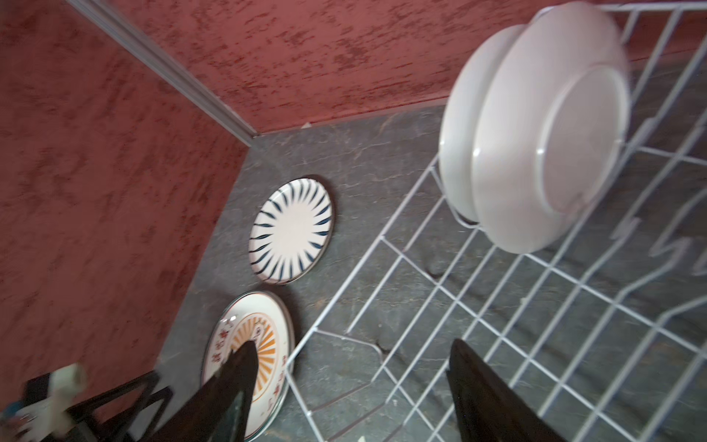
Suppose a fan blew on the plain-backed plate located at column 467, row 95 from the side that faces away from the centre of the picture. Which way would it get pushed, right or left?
left

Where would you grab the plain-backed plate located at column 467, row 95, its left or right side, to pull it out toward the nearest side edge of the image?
right

